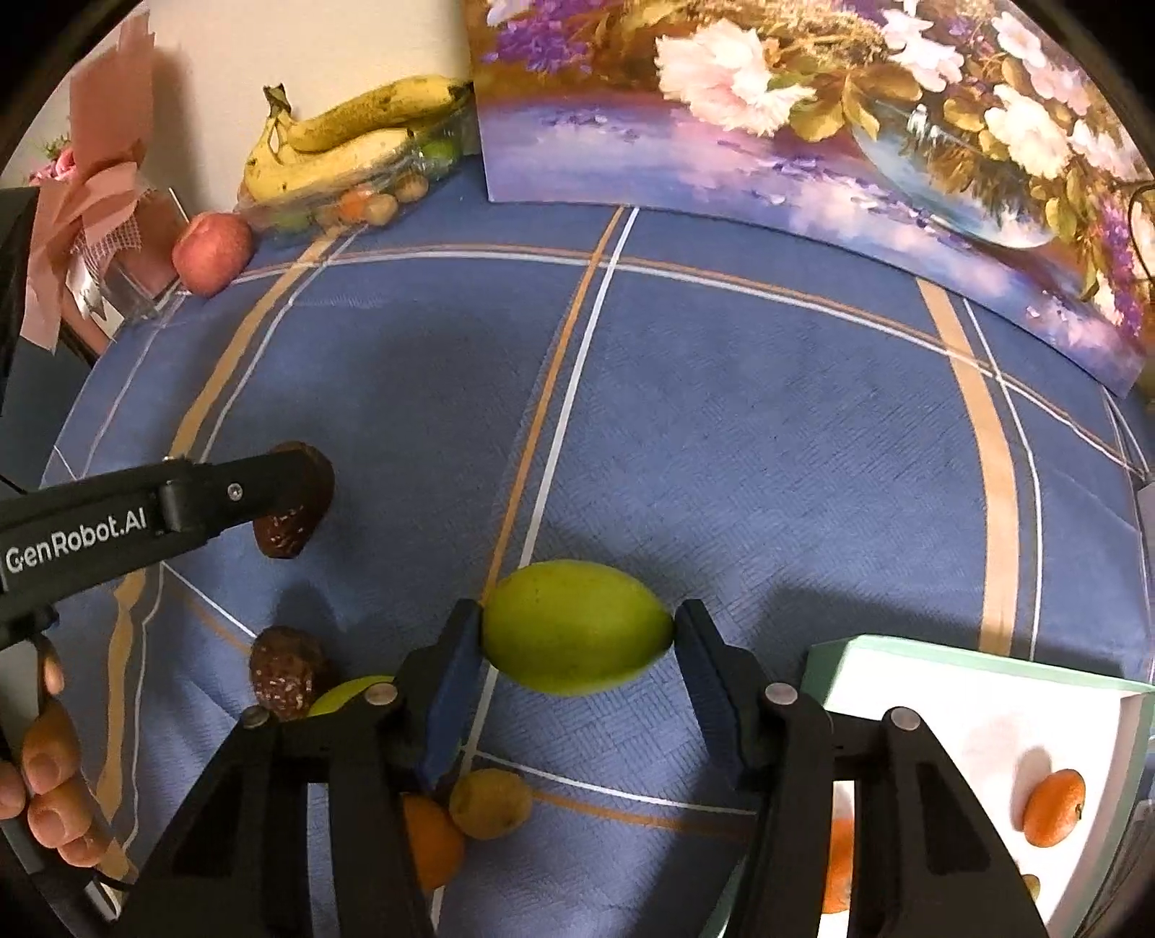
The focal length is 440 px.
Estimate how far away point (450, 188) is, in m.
0.269
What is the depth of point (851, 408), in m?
0.161
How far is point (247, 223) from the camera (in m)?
0.250
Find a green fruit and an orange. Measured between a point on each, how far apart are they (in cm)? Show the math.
Green fruit: pixel (563, 626), depth ≈ 10.1 cm
Orange: pixel (434, 841), depth ≈ 9.7 cm
Offset in the image plane ≈ 8.2 cm
Depth offset = 10.1 − 9.7 = 0.4 cm
Distance = √(offset in the image plane² + depth offset²) = √(8.2² + 0.4²) = 8.2 cm
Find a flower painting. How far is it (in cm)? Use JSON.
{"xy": [712, 128], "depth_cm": 17.7}
